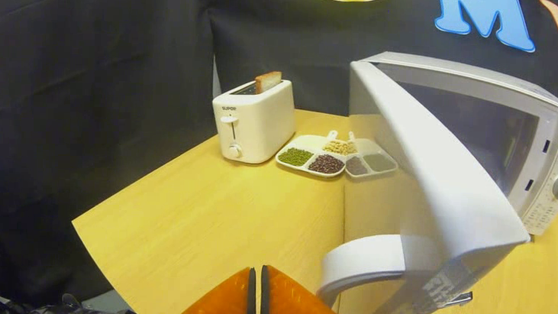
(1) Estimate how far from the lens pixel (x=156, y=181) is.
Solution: approximately 51.9 cm
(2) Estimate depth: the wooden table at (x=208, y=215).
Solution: approximately 40.4 cm
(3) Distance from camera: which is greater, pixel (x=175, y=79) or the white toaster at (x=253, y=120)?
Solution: pixel (x=175, y=79)
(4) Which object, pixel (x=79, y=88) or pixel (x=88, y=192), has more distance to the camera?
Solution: pixel (x=88, y=192)
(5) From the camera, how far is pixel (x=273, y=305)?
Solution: approximately 9.5 cm
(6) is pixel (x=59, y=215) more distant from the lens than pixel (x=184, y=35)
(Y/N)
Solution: N
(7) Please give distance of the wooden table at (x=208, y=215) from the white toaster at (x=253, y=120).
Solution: approximately 22.7 cm
